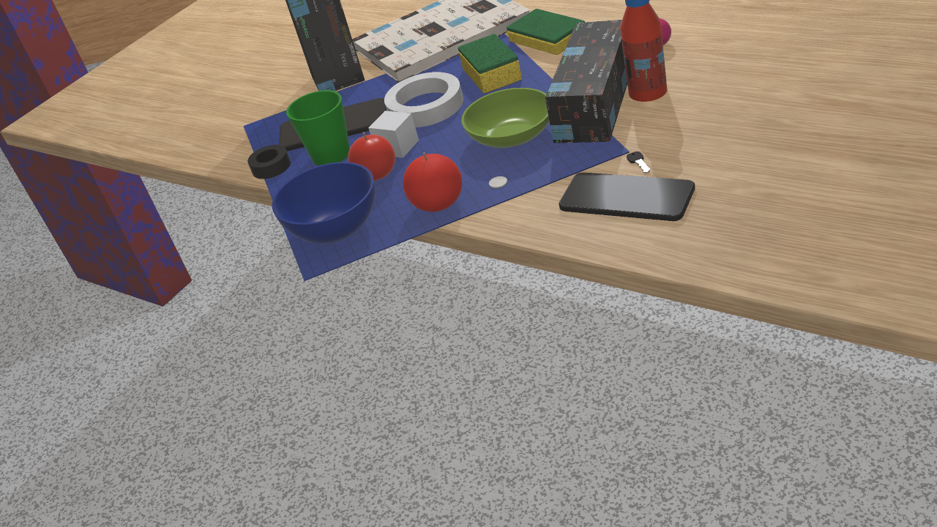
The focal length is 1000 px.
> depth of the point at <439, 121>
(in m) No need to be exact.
1.4 meters
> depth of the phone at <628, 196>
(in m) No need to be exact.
1.1 meters
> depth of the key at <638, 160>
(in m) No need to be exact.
1.2 meters
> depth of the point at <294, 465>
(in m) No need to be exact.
2.1 meters
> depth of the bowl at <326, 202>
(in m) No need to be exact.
1.2 meters
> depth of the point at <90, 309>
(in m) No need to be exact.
2.6 meters
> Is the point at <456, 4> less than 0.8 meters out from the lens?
no
